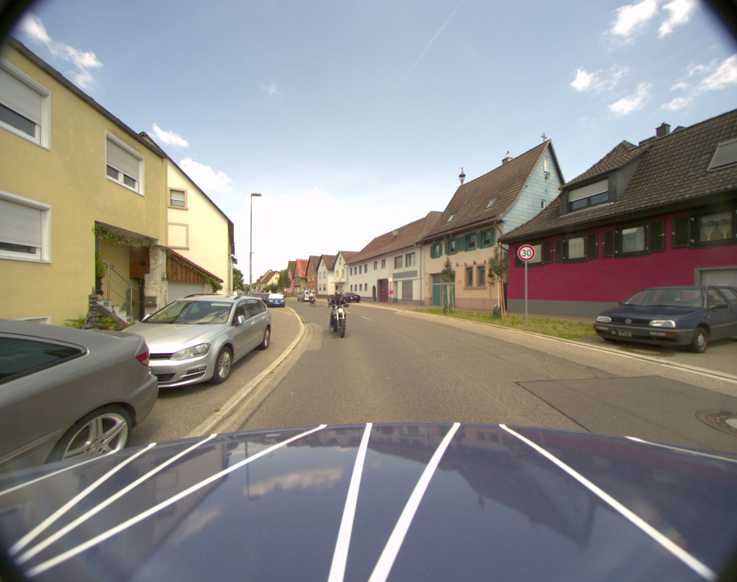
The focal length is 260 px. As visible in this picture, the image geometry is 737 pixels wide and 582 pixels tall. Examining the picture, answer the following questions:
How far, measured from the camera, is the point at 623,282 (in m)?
10.8

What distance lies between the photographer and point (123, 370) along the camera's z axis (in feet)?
7.90

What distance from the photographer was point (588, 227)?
1145 cm

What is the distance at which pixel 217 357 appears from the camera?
4335 millimetres

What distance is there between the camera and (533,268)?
14495 millimetres

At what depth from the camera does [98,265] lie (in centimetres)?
765

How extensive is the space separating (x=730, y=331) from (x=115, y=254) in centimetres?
1821

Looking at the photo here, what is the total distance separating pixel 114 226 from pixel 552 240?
18.3m

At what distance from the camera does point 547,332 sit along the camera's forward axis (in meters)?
8.85

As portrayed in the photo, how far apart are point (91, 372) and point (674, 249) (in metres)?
15.5

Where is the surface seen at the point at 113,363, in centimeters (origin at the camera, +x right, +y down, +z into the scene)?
(-233, 66, 237)

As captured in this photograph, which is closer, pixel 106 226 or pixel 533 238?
pixel 106 226

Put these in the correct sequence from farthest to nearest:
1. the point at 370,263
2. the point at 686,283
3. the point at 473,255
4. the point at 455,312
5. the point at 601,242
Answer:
the point at 370,263, the point at 473,255, the point at 455,312, the point at 601,242, the point at 686,283

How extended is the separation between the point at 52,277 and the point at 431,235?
879 inches

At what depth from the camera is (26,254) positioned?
6.19m

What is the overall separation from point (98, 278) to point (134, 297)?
338 centimetres

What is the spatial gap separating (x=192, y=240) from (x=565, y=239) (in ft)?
77.5

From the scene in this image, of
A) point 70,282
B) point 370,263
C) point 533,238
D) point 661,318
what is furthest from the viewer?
point 370,263

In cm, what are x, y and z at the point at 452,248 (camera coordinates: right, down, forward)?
(700, -353, 2140)

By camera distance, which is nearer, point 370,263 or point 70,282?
point 70,282

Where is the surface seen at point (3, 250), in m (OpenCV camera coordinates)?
(-7.75, -0.87, 5.56)

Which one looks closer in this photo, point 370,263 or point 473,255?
point 473,255

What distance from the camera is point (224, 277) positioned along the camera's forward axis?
66.3 ft
